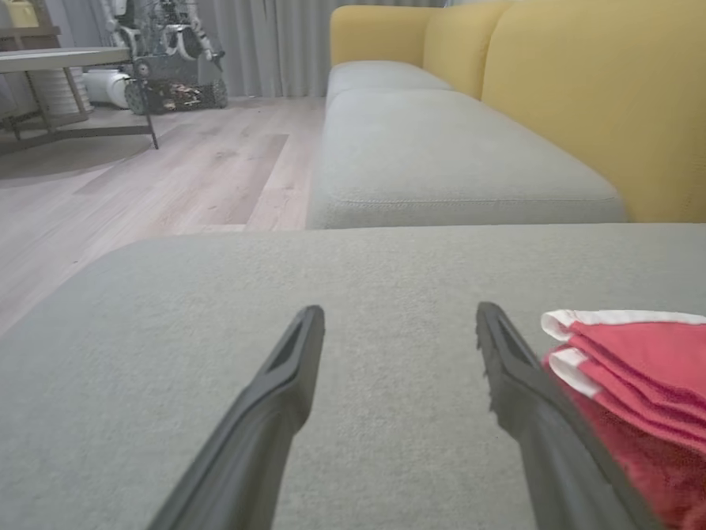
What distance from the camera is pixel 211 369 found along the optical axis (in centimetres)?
26.2

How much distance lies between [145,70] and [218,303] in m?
3.220

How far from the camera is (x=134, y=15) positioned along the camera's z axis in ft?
9.991

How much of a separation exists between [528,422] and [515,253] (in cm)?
33.0

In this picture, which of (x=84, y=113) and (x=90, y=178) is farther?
(x=84, y=113)

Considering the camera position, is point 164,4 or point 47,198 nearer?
point 47,198

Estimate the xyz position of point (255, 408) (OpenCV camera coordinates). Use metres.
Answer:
(-0.018, 0.027, 0.073)

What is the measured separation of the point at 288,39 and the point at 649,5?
3.257 meters

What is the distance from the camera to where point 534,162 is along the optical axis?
69.7 cm

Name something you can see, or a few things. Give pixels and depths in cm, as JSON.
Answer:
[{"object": "wood floor", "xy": [129, 187], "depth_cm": 165.3}]

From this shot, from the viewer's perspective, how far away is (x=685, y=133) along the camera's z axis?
1.839ft

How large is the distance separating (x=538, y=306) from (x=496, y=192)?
0.377m

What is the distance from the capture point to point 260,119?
108.35 inches

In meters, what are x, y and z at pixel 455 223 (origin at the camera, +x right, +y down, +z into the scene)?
(0.168, -0.068, 0.619)

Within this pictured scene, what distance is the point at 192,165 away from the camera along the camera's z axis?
6.191 feet

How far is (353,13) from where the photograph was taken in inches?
102.14

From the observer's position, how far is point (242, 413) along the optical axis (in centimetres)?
7.2

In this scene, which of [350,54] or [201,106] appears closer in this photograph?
[350,54]
